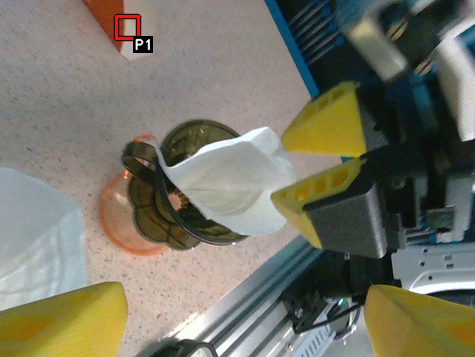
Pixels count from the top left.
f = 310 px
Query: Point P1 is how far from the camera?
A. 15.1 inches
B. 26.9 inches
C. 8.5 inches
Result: A
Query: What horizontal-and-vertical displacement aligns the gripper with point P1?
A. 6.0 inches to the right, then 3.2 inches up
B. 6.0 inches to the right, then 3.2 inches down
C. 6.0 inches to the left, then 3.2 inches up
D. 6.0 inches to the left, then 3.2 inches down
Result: C
